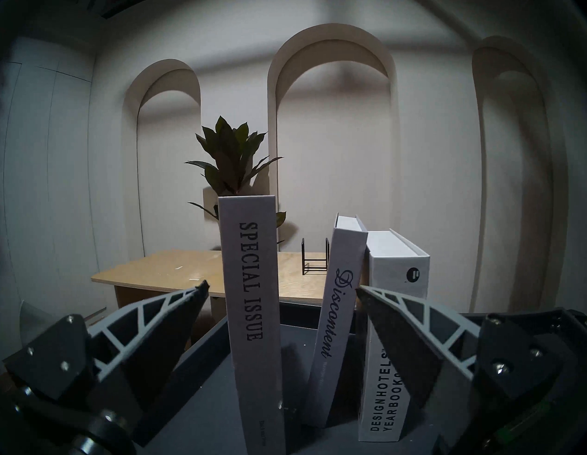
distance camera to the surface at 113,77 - 154.6 centimetres
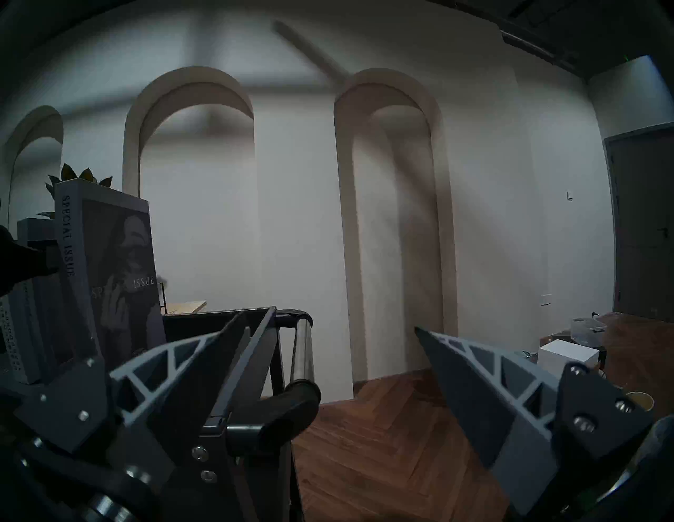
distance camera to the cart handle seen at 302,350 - 30.8 centimetres
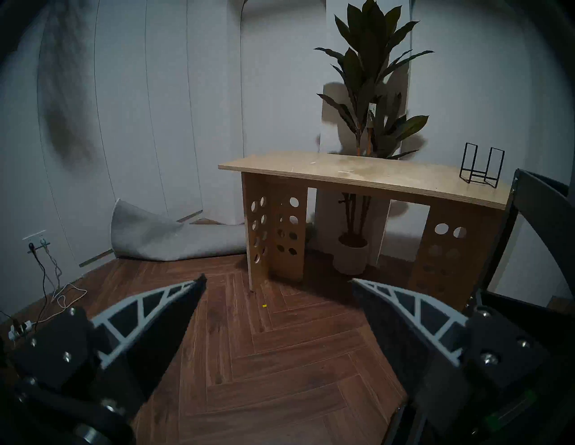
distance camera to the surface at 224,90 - 162.7 centimetres
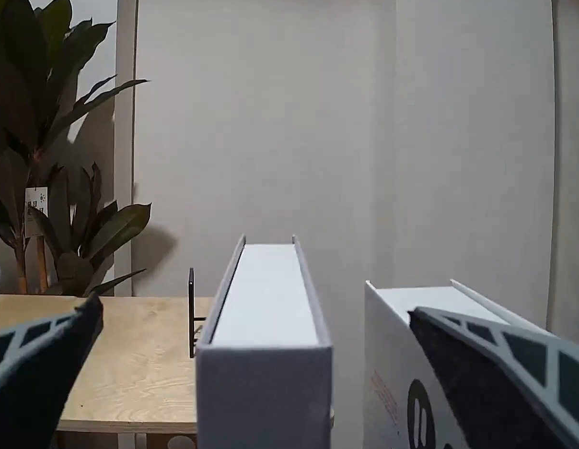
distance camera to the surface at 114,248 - 126.4 centimetres
